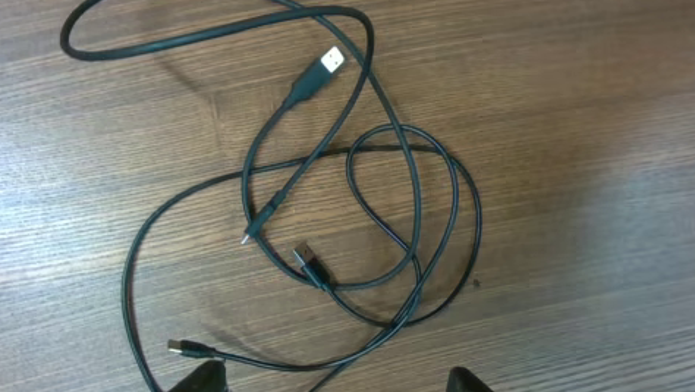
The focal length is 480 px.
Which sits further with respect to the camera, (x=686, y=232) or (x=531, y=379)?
(x=686, y=232)

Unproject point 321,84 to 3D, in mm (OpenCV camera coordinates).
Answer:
(-17, -71, 310)

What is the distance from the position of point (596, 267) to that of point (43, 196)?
0.371 meters

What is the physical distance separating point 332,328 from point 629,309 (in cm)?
21.6

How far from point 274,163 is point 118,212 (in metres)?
0.102

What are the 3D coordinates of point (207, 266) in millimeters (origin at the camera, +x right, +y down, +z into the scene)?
(-89, 45, 300)

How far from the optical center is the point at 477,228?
0.326 metres

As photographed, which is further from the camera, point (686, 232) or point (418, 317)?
point (686, 232)

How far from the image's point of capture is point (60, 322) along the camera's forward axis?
11.29 inches

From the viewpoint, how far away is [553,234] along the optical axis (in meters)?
0.333

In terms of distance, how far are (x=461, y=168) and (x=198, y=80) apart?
18.2 centimetres

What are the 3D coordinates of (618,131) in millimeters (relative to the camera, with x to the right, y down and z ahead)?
(194, -46, 344)

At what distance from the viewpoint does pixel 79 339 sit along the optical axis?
0.288m

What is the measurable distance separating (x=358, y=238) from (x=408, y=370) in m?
0.095

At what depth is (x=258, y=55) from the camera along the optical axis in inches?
12.27

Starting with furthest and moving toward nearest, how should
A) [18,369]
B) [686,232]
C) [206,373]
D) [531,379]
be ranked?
[686,232] → [531,379] → [18,369] → [206,373]

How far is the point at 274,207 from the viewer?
0.294 m

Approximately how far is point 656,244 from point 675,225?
0.021 m

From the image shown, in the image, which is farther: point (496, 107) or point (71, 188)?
point (496, 107)

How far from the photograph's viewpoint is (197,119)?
0.998 feet

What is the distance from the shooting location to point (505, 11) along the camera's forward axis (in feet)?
1.104

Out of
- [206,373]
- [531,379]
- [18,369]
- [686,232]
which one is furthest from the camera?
[686,232]

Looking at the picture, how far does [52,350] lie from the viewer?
285 mm
